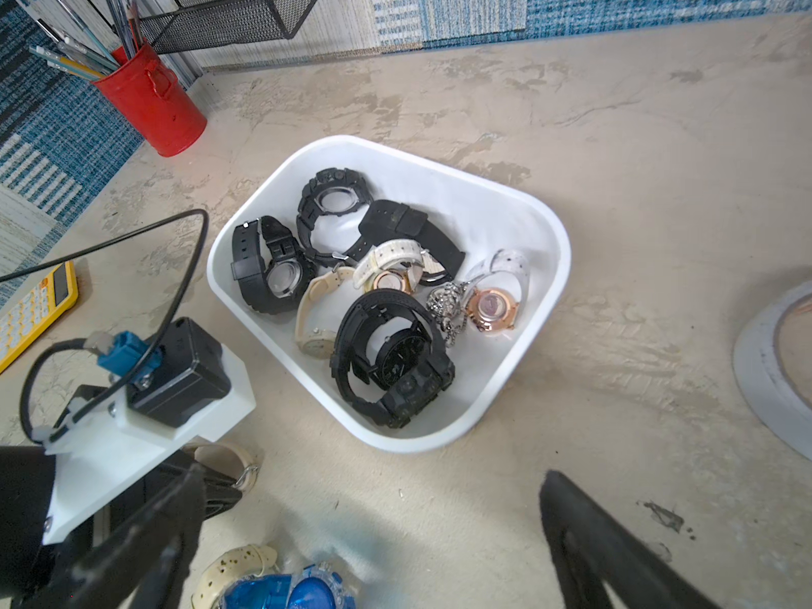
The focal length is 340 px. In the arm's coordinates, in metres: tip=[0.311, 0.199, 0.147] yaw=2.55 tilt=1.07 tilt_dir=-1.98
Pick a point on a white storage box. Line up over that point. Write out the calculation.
White storage box: at (471, 201)
Going straight down, the gripper lands at: (446, 522)
Gap right in the image ≈ 0.046 m
Gap up in the image ≈ 0.178 m
Image right, in the arm's axes = (cos(yaw), sin(yaw)) = (cos(2.55), sin(2.55)) = (-0.830, 0.558)
Image up, in the arm's axes = (-sin(yaw), cos(yaw)) = (-0.558, -0.830)
Move = gap right · image right + gap up · image up = 0.046 · (-0.830, 0.558) + 0.178 · (-0.558, -0.830) = (-0.138, -0.122) m
New position = tip + move = (0.311, 0.199) + (-0.138, -0.122) = (0.173, 0.077) m
Distance to move = √((-0.138)² + (-0.122)²) = 0.184 m
Already lined up (within 0.02 m)? 0.184 ≥ 0.02, so no
